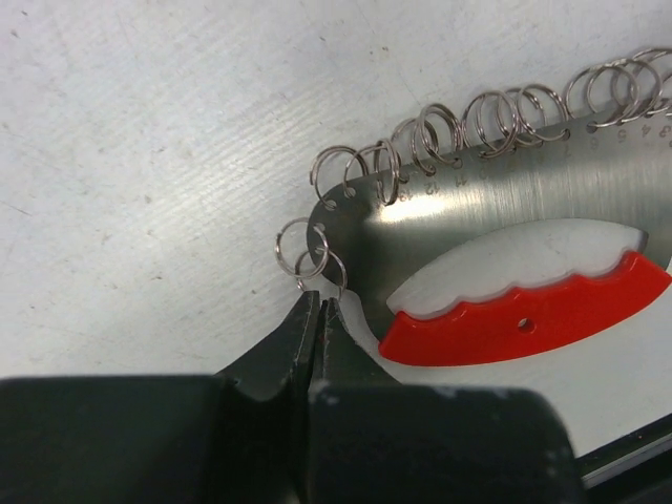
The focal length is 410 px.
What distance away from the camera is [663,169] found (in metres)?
0.16

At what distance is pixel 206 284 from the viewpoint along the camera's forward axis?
0.553 ft

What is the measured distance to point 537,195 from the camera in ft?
0.52

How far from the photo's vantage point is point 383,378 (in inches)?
3.07

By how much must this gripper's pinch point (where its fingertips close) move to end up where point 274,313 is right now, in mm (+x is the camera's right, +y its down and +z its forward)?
(-20, 6, 22)

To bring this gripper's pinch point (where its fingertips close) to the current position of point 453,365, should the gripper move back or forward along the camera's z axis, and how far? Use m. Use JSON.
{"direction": "forward", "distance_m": 0.023}

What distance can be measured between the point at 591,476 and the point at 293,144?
0.672 feet

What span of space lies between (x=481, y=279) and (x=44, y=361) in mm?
189

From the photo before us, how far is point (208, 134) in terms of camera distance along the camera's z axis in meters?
0.16

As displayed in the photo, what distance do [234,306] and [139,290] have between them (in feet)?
0.13

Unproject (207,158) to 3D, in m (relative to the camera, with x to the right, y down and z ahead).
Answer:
(-0.049, -0.038, 0.158)

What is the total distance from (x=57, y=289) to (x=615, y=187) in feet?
0.75

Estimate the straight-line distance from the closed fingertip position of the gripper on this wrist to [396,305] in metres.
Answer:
0.04

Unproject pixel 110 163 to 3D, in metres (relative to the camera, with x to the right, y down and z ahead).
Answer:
(-0.087, -0.036, 0.159)

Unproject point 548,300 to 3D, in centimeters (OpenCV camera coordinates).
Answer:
(8.6, 1.8, 16.5)

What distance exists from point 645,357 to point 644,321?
0.02 m

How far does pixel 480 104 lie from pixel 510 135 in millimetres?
16

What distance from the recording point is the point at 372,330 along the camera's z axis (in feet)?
0.56

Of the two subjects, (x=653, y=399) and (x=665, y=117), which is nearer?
(x=665, y=117)

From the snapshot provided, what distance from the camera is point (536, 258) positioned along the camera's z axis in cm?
16.5

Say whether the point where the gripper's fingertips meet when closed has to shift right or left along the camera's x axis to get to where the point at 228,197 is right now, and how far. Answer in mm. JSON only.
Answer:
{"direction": "left", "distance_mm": 36}

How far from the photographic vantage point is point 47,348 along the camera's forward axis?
0.576 ft

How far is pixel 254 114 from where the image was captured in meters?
0.15

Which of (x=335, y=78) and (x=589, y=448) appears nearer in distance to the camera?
(x=335, y=78)

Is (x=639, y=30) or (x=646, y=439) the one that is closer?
(x=639, y=30)
